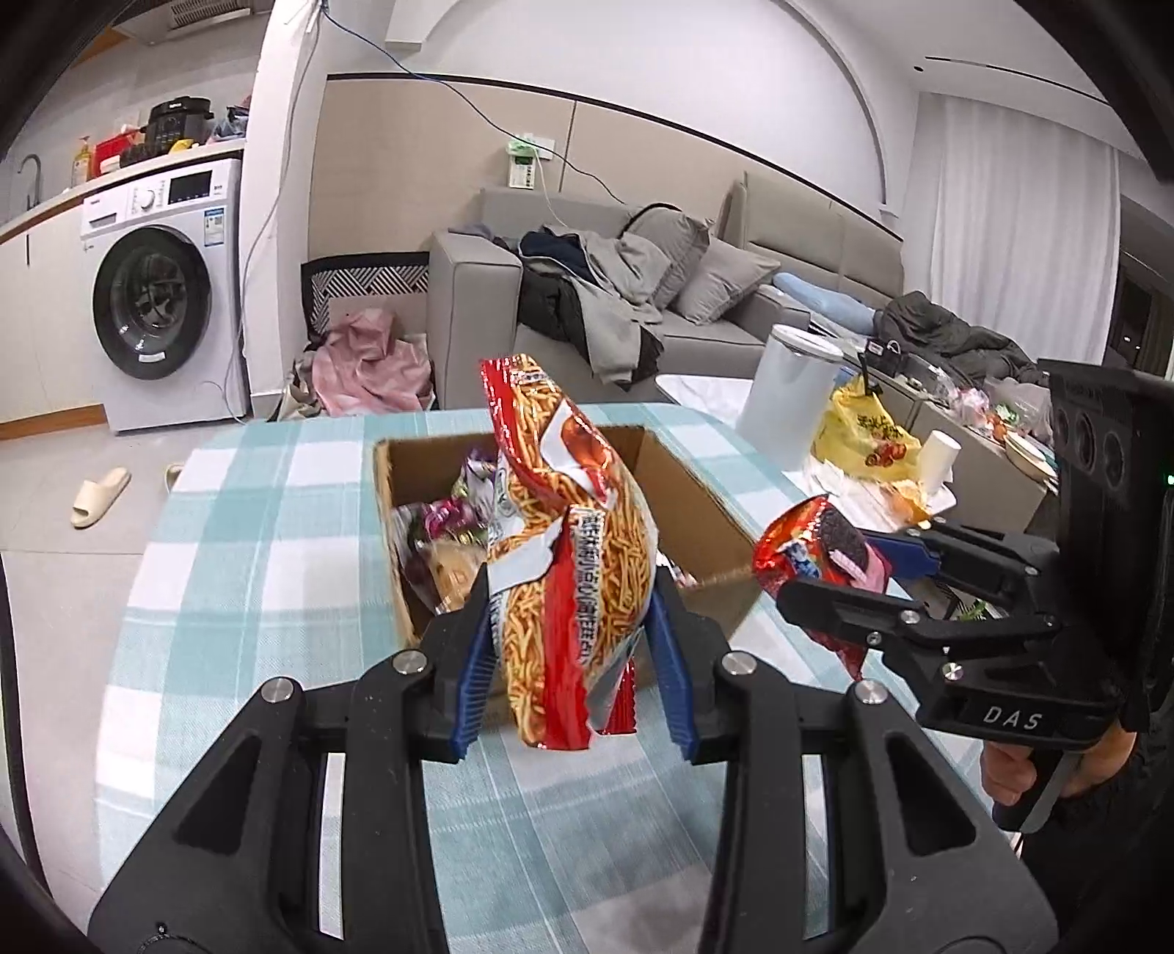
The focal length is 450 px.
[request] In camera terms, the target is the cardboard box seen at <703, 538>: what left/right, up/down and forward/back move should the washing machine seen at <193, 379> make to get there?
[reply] 164.8 cm right, then 39.3 cm down, then 95.0 cm back
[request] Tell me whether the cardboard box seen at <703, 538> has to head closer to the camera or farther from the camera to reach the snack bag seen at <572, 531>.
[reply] Closer
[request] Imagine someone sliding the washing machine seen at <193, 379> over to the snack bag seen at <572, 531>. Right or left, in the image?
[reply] Right
